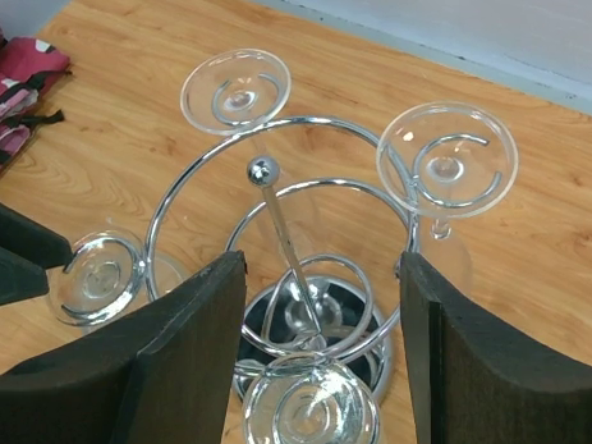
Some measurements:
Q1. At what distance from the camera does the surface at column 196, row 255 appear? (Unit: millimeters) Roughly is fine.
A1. 564 mm from the camera.

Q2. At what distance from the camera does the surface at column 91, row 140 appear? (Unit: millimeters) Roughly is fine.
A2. 656 mm from the camera.

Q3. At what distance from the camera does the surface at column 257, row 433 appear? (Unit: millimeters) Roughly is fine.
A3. 246 mm from the camera.

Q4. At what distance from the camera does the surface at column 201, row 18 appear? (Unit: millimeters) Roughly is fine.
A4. 731 mm from the camera.

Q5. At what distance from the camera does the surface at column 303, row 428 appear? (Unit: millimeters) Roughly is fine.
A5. 243 mm from the camera.

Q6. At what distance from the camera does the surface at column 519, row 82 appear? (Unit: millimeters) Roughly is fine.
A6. 607 mm from the camera.

